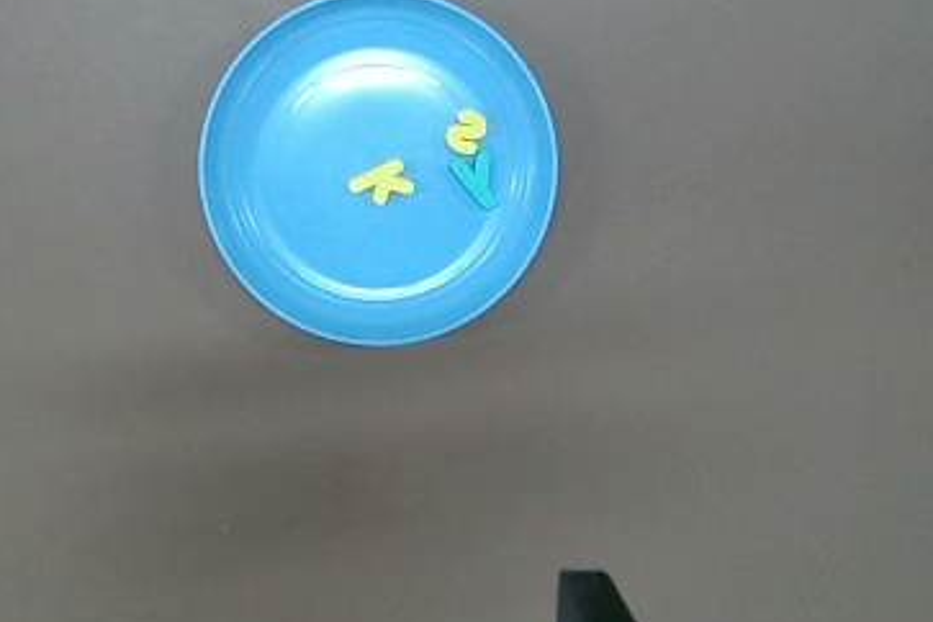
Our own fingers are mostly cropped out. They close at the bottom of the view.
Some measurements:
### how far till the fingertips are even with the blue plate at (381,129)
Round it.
0.41 m

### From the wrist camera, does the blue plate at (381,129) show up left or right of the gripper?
right

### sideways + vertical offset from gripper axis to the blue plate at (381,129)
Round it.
0.04 m right, then 0.08 m up

